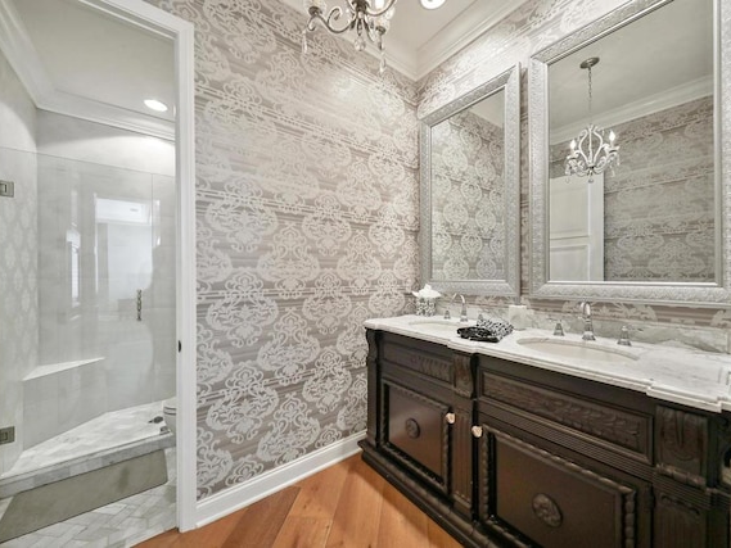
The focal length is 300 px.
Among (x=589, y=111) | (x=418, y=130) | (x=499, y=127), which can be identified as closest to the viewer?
(x=589, y=111)

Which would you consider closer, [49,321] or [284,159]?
[284,159]

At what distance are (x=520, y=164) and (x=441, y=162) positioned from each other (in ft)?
1.98

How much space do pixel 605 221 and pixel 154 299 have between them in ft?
11.1

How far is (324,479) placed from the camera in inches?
68.7

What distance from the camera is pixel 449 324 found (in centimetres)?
190

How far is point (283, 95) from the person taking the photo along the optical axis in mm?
1690

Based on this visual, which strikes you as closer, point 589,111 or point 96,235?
point 589,111

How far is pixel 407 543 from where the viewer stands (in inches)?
51.6

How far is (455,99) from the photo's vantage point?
79.7 inches

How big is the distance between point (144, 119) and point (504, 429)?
3578 mm

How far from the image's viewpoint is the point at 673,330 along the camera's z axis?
1.22 meters

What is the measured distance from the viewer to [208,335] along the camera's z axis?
1.46 meters

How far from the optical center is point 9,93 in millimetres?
1876

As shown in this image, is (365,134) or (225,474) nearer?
(225,474)

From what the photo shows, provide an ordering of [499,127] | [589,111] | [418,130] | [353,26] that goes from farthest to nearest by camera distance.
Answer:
[418,130]
[499,127]
[589,111]
[353,26]

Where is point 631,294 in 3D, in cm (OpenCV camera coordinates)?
(117, 9, 131)

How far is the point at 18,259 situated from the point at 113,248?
654 millimetres

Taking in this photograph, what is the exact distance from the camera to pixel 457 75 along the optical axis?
204cm

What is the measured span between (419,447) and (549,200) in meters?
1.48

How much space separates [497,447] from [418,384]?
0.46 metres

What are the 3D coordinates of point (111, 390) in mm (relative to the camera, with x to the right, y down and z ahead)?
(-2181, 1003, 2556)

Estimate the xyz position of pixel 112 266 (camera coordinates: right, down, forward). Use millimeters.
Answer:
(-2193, -66, 2584)
